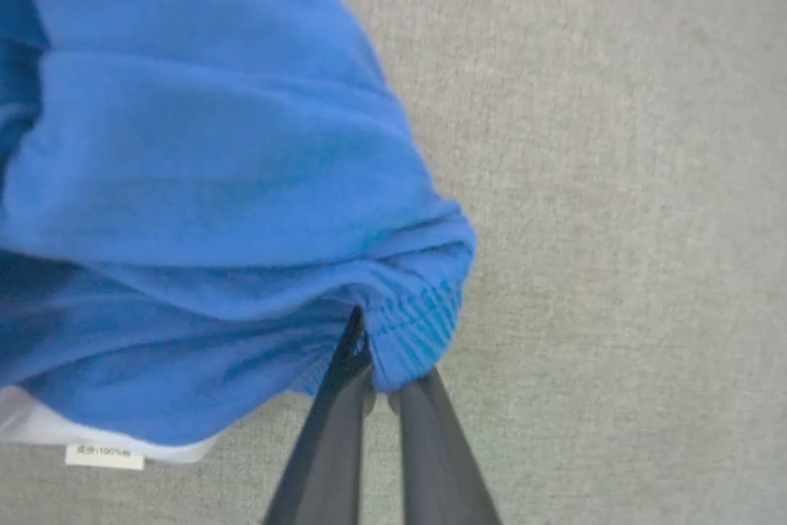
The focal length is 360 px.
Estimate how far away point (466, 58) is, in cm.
15.2
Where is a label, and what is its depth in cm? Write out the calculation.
Location: (105, 457)
Endpoints: (64, 454), (144, 460)
Size in the image = sqrt((144 - 64)^2 + (460 - 454)^2) = 80 px
Physical size ≈ 2.8 cm
Depth = focal length * physical size / size in the image = 360 * 2.8 / 80 = 12.6 cm
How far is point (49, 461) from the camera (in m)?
0.120
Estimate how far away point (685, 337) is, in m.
0.147
